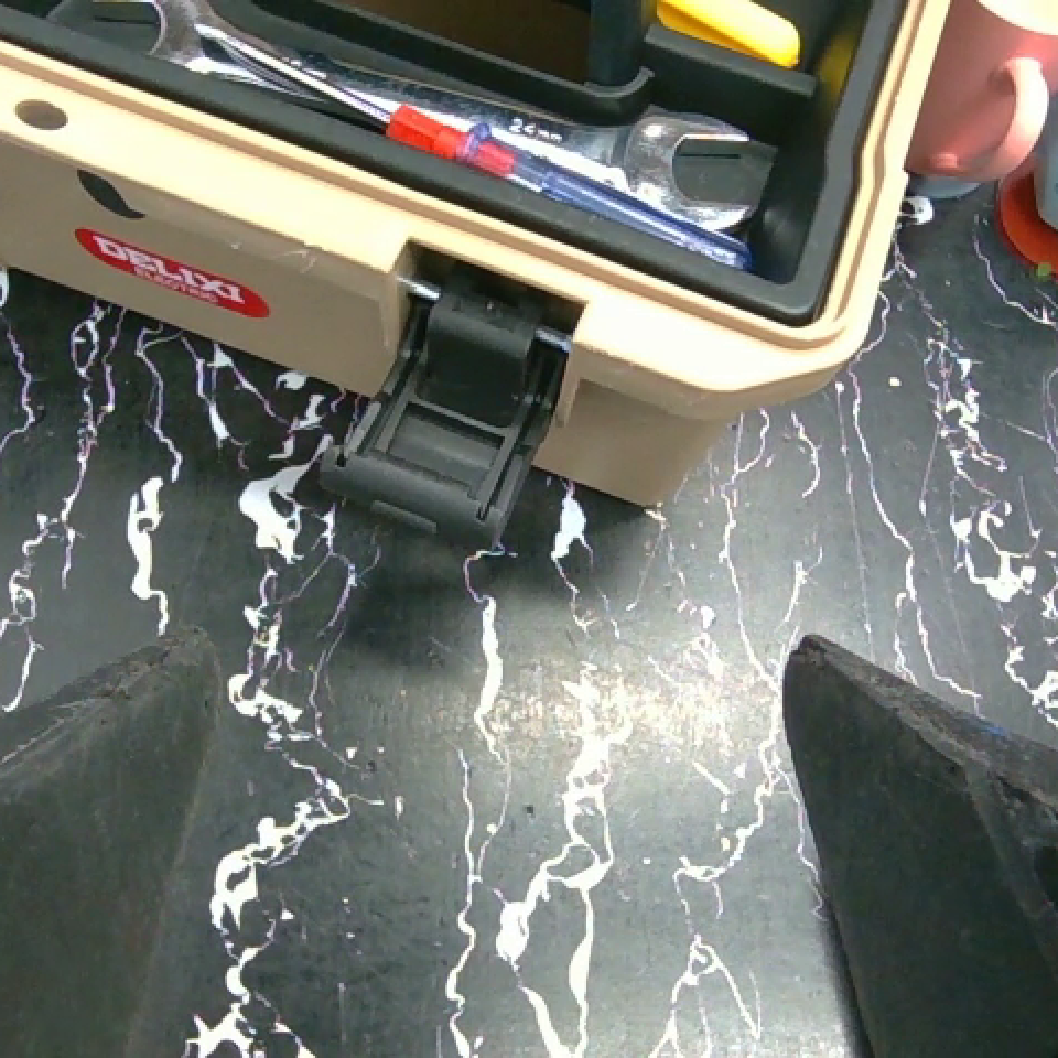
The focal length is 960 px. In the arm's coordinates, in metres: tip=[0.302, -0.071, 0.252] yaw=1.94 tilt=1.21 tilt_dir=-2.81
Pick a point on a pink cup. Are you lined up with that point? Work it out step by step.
Pink cup: pixel (988, 56)
Spot straight below the gripper: (460, 778)
Offset right in the picture ≈ 0.210 m
Offset up in the picture ≈ 0.280 m
Picture right, in the arm's axes = (cos(yaw), sin(yaw)) = (cos(1.94), sin(1.94)) = (-0.361, 0.933)
Picture up, in the arm's axes = (-sin(yaw), cos(yaw)) = (-0.933, -0.361)
Move = offset right × picture right + offset up × picture up = 0.210 × (-0.361, 0.933) + 0.280 × (-0.933, -0.361) = (-0.337, 0.095) m
New position = tip + move = (0.302, -0.071) + (-0.337, 0.095) = (-0.035, 0.024) m
Length of the move = √((-0.337)² + 0.095²) = 0.350 m
Lined up (within 0.02 m)? 0.350 ≥ 0.02, so no
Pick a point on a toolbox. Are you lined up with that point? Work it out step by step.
Toolbox: pixel (547, 340)
Spot straight below the gripper: (460, 778)
Offset right in the picture ≈ 0.019 m
Offset up in the picture ≈ 0.103 m
Picture right, in the arm's axes = (cos(yaw), sin(yaw)) = (cos(1.94), sin(1.94)) = (-0.361, 0.933)
Picture up, in the arm's axes = (-sin(yaw), cos(yaw)) = (-0.933, -0.361)
Move = offset right × picture right + offset up × picture up = 0.019 × (-0.361, 0.933) + 0.103 × (-0.933, -0.361) = (-0.103, -0.019) m
New position = tip + move = (0.302, -0.071) + (-0.103, -0.019) = (0.199, -0.090) m
Length of the move = √((-0.103)² + (-0.019)²) = 0.105 m
Lined up (within 0.02 m)? 0.105 ≥ 0.02, so no
